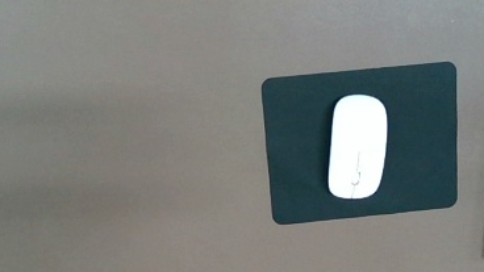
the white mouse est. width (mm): 60
